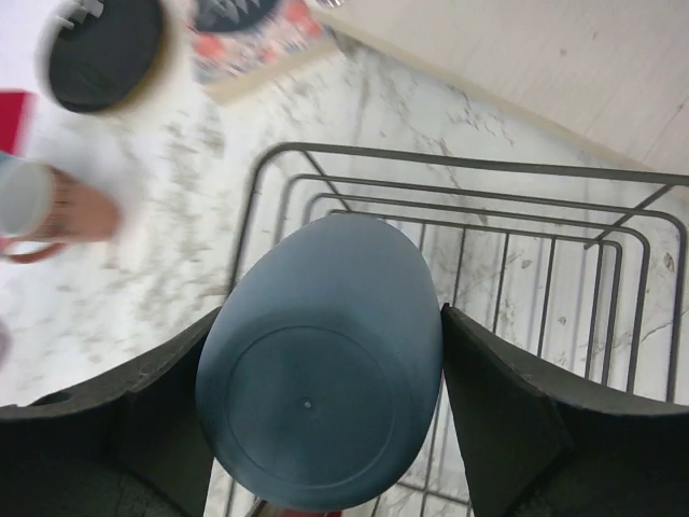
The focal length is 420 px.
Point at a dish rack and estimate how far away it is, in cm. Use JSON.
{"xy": [571, 271], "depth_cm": 30.6}
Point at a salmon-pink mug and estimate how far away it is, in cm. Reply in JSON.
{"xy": [46, 205], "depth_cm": 34.1}
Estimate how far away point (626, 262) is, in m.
0.30
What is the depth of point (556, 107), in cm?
26.3
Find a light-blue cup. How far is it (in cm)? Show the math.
Position in the image: (319, 377)
Opposite edges: (210, 332), (438, 389)
Size in the image = √((438 - 210)² + (389 - 332)²) = 235 px
Physical size ≈ 5.6 cm
Distance = focal length × physical size / size in the image = 420 × 5.6 / 235 = 10.0 cm
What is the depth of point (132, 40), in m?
0.43
